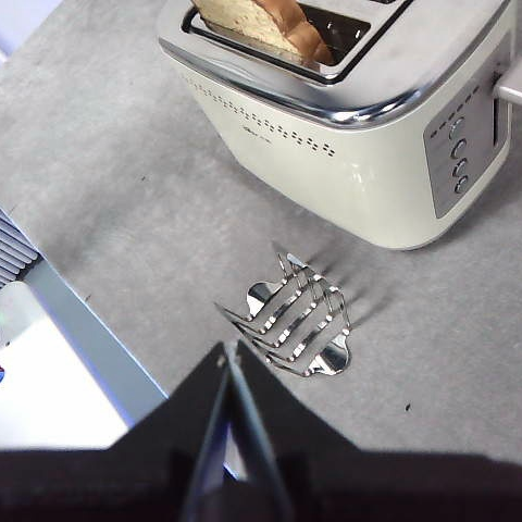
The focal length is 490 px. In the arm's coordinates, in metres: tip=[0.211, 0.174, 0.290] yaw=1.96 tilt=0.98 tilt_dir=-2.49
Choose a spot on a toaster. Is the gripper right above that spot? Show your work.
Toaster: at (385, 140)
Spot straight below the gripper: (371, 502)
Error right in the picture ≈ 0.052 m
Error up in the picture ≈ 0.169 m
Picture right, in the arm's axes = (cos(yaw), sin(yaw)) = (cos(1.96), sin(1.96)) = (-0.379, 0.925)
Picture up, in the arm's axes = (-sin(yaw), cos(yaw)) = (-0.925, -0.379)
Move = error right * picture right + error up * picture up = 0.052 * (-0.379, 0.925) + 0.169 * (-0.925, -0.379) = (-0.176, -0.016) m
Goal = tip + move = (0.211, 0.174) + (-0.176, -0.016) = (0.035, 0.158) m
Distance to move = sqrt((-0.176)^2 + (-0.016)^2) = 0.177 m
Lined up (within 0.02 m)? 0.177 >= 0.02, so no
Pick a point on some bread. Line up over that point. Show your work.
Bread: at (276, 22)
Spot straight below the gripper: (371, 502)
Error right in the picture ≈ 0.002 m
Error up in the picture ≈ 0.251 m
Picture right, in the arm's axes = (cos(yaw), sin(yaw)) = (cos(1.96), sin(1.96)) = (-0.379, 0.925)
Picture up, in the arm's axes = (-sin(yaw), cos(yaw)) = (-0.925, -0.379)
Move = error right * picture right + error up * picture up = 0.002 * (-0.379, 0.925) + 0.251 * (-0.925, -0.379) = (-0.233, -0.093) m
Goal = tip + move = (0.211, 0.174) + (-0.233, -0.093) = (-0.022, 0.081) m
Distance to move = sqrt((-0.233)^2 + (-0.093)^2) = 0.251 m
Lined up already (within 0.02 m)? 0.251 >= 0.02, so no
